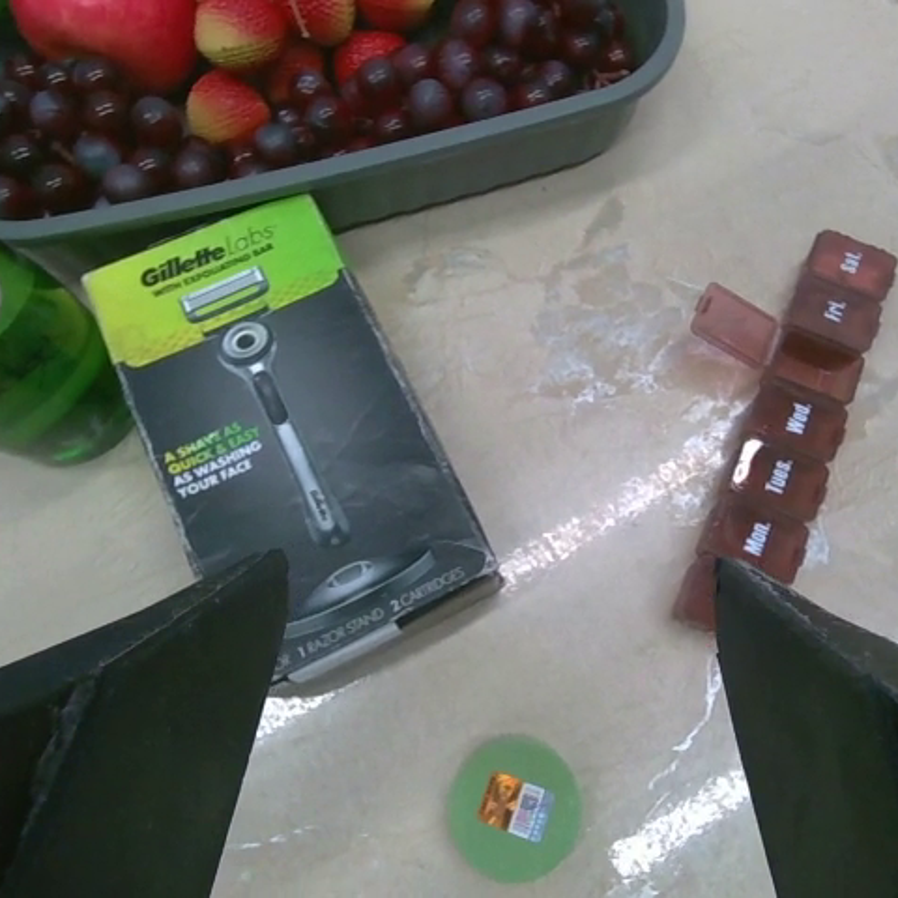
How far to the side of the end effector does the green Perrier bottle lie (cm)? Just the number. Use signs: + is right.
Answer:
-17
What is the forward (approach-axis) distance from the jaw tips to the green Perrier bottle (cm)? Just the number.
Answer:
11
